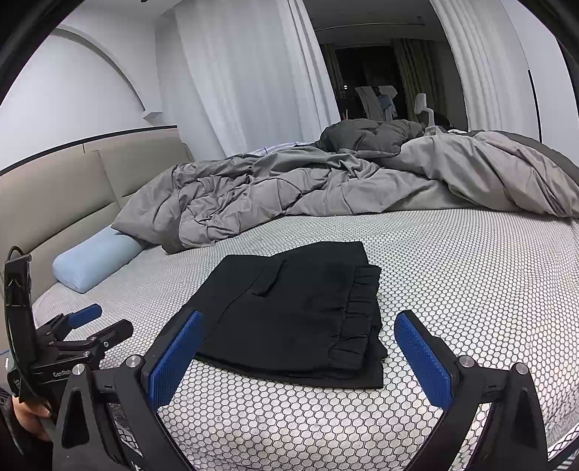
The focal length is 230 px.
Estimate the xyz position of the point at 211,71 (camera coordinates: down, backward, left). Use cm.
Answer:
(-177.7, -191.3, 84.4)

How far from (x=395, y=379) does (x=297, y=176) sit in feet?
2.399

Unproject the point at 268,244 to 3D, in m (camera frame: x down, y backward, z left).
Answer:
(0.025, -0.636, 0.059)

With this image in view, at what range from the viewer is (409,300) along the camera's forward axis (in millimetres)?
301

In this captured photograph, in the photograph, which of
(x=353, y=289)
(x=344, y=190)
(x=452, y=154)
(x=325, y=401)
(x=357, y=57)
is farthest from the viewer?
(x=357, y=57)

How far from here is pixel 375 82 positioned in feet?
10.325

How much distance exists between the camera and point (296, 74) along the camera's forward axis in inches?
69.69

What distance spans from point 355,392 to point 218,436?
6.53 inches

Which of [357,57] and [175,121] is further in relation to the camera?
[357,57]

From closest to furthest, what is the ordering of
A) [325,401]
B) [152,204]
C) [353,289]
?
[325,401] → [353,289] → [152,204]

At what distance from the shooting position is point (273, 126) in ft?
6.987

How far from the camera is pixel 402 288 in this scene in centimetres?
32.7

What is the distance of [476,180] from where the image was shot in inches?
18.24

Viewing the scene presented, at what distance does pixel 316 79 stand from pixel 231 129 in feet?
3.260

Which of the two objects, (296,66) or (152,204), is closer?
(152,204)

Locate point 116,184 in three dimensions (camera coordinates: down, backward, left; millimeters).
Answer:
(-398, -1335, 1300)

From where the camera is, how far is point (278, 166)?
90.7 cm

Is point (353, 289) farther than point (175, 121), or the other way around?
point (175, 121)

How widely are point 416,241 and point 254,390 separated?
0.415 metres

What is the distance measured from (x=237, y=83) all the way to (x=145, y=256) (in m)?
2.037

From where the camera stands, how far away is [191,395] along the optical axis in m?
0.230

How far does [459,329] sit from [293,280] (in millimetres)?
262

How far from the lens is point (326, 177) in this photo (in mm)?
813
